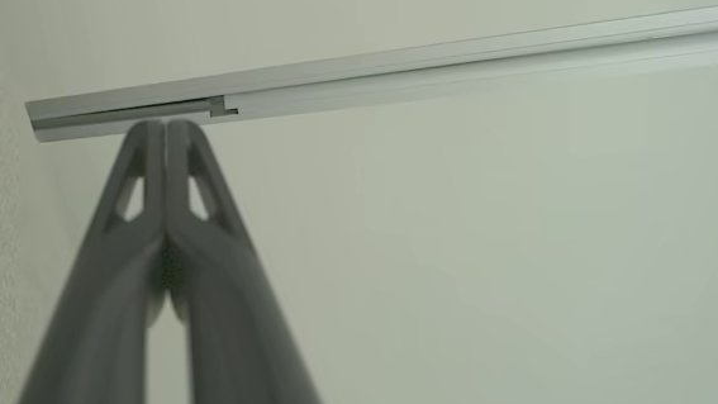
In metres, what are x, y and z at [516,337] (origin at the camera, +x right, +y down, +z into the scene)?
(0.219, 0.193, 1.055)

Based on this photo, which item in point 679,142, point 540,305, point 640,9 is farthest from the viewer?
point 540,305

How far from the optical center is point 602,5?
766 millimetres

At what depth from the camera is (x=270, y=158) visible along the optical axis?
807 millimetres

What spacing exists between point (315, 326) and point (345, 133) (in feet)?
1.060

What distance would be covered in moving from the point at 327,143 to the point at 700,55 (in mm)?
440

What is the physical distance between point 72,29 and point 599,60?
0.619 m

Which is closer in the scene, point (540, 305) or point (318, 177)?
point (318, 177)

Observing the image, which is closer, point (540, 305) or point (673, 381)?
point (540, 305)

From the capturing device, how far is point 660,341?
110.0 cm

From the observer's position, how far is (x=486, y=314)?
101.9cm

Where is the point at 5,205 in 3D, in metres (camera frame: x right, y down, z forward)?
(-0.203, 0.007, 0.332)

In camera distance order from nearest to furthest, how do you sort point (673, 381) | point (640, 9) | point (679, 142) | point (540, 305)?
1. point (640, 9)
2. point (679, 142)
3. point (540, 305)
4. point (673, 381)

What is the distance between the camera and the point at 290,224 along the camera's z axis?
34.28 inches

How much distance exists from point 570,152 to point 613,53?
0.135m

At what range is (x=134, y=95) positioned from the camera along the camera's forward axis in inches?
28.28

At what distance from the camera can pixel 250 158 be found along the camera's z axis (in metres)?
0.802

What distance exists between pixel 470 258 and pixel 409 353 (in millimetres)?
191

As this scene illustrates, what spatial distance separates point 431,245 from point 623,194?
0.249 meters

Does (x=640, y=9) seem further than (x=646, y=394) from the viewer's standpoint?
No

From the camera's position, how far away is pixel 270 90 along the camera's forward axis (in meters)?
0.753

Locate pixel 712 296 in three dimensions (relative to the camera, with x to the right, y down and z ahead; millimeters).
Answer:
(482, 124, 1061)

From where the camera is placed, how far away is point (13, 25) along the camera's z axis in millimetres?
628
